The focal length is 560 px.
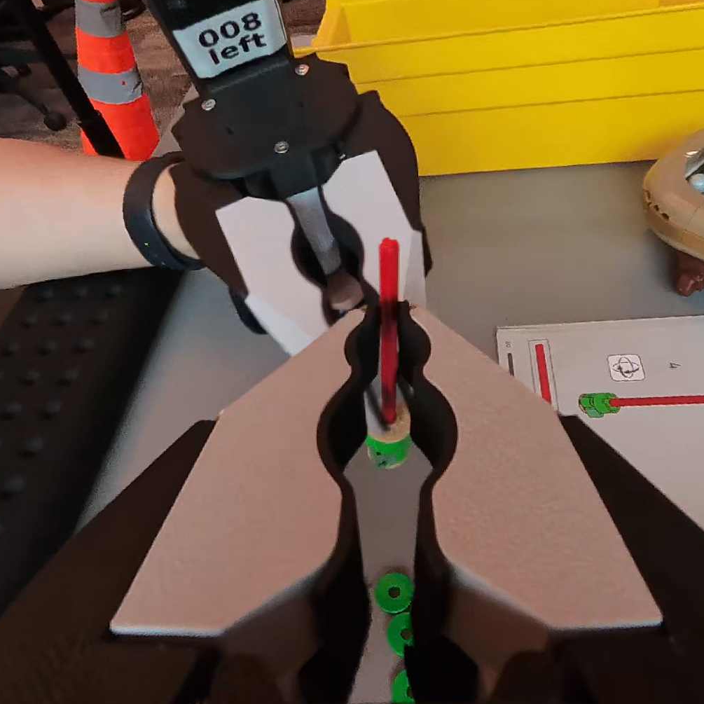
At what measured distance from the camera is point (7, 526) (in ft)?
0.877

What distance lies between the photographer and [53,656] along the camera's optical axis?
64 millimetres

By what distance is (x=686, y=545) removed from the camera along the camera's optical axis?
70mm

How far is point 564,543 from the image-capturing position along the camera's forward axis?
7.2 cm

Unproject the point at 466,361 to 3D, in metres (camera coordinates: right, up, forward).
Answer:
(0.023, -0.002, 0.108)

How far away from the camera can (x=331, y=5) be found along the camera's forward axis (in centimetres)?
49.9

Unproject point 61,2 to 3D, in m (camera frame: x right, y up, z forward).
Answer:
(-1.444, 1.770, 3.012)

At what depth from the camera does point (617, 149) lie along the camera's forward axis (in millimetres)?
364

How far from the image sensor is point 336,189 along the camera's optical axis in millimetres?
209

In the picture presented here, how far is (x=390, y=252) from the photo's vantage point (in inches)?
5.37

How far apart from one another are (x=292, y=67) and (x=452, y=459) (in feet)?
0.667

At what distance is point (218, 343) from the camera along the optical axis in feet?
1.126

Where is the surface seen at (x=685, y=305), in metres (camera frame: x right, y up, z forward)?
(0.182, 0.025, 0.291)
